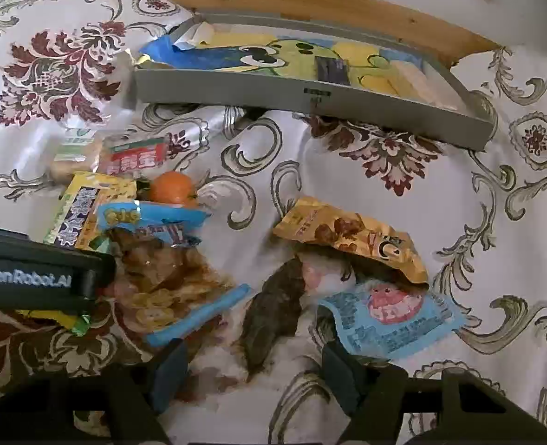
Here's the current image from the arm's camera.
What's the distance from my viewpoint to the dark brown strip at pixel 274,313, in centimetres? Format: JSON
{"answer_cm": 17.1}

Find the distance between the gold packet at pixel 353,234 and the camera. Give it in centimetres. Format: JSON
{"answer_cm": 22.9}

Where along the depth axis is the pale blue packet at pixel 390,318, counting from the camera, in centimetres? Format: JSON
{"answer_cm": 18.1}

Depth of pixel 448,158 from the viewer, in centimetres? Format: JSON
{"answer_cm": 29.0}

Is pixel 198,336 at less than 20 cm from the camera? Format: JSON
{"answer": true}

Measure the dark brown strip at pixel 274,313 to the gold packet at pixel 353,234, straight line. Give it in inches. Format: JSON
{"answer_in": 3.4}

